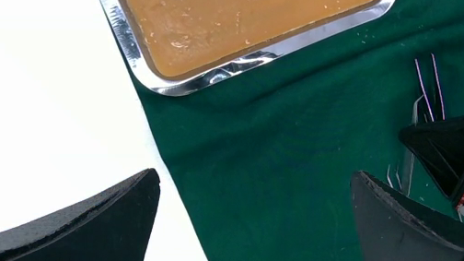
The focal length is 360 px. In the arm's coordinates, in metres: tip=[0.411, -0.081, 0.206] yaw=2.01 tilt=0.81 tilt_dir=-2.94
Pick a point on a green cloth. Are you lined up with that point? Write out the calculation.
Green cloth: at (262, 149)
Where the gripper would land if lowered vertically: (217, 134)
Error right in the image ≈ 0.042 m
Error up in the image ≈ -0.016 m
Image right, in the arm's axes = (cos(yaw), sin(yaw)) = (cos(2.01), sin(2.01)) = (-0.425, 0.905)
Image up, in the arm's axes = (-sin(yaw), cos(yaw)) = (-0.905, -0.425)
Move = error right * image right + error up * image up = 0.042 * (-0.425, 0.905) + (-0.016) * (-0.905, -0.425) = (-0.003, 0.045) m
Goal = tip + move = (0.411, -0.081) + (-0.003, 0.045) = (0.408, -0.036) m
Distance to move = sqrt((-0.003)^2 + 0.045^2) = 0.045 m
Lined up (within 0.02 m)? 0.045 >= 0.02, so no
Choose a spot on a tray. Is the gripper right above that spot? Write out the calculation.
Tray: at (135, 53)
Where the gripper would land if lowered vertically: (217, 134)
Error right in the image ≈ -0.066 m
Error up in the image ≈ 0.069 m
Image right, in the arm's axes = (cos(yaw), sin(yaw)) = (cos(2.01), sin(2.01)) = (-0.425, 0.905)
Image up, in the arm's axes = (-sin(yaw), cos(yaw)) = (-0.905, -0.425)
Move = error right * image right + error up * image up = -0.066 * (-0.425, 0.905) + 0.069 * (-0.905, -0.425) = (-0.034, -0.089) m
Goal = tip + move = (0.411, -0.081) + (-0.034, -0.089) = (0.377, -0.170) m
Distance to move = sqrt((-0.034)^2 + (-0.089)^2) = 0.095 m
Lined up (within 0.02 m)? 0.095 >= 0.02, so no
